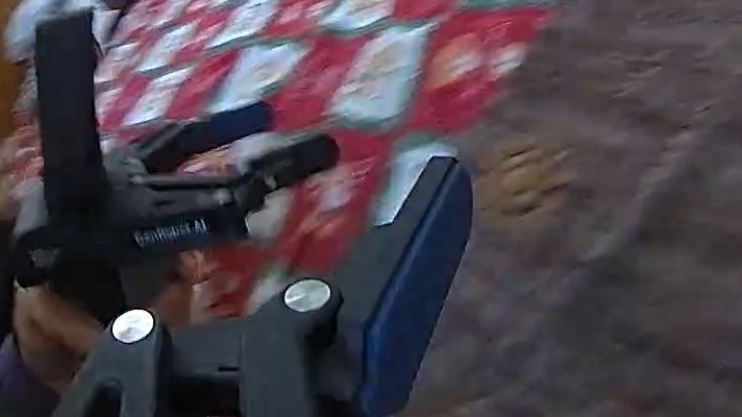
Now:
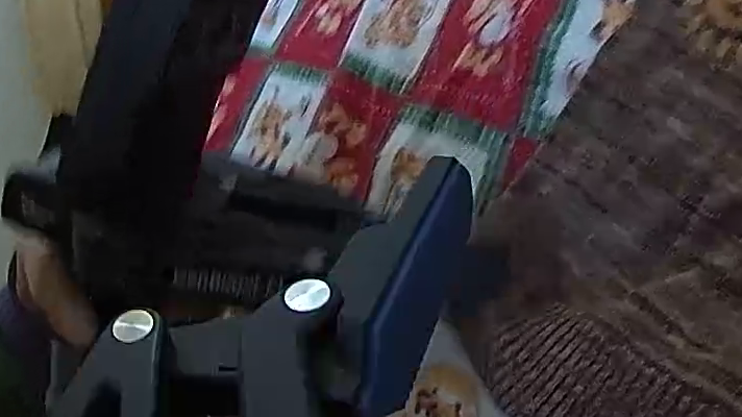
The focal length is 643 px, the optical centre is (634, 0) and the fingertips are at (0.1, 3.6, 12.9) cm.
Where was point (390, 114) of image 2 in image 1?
[254, 267]
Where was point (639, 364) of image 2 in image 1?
out of view
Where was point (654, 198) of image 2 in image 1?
[458, 343]
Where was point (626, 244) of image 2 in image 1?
[438, 379]
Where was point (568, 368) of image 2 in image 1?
out of view
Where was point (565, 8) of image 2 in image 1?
[384, 182]
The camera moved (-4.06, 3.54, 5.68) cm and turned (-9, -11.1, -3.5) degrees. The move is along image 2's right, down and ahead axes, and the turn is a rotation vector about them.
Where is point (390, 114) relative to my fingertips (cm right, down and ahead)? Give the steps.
Match in image 1: (254, 267)
Lens distortion: too large to triangulate
Estimated depth ~ 31.2 cm
Right of the camera ~ -12.7 cm
Down from the camera ~ 5.9 cm
From the fingertips = (right, down, depth) - fingertips = (-12.7, 5.9, 31.2) - (0.1, 3.6, 12.9) = (-12.8, 2.3, 18.3) cm
Between the fingers? no
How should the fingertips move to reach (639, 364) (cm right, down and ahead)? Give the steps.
Match in image 1: out of view, so can't triangulate
Estimated depth ~ 16.8 cm
Right of the camera ~ 0.1 cm
Down from the camera ~ 10.7 cm
From the fingertips = (right, down, depth) - fingertips = (0.1, 10.7, 16.8) - (0.1, 3.6, 12.9) = (0.0, 7.1, 3.9) cm
Between the fingers? no
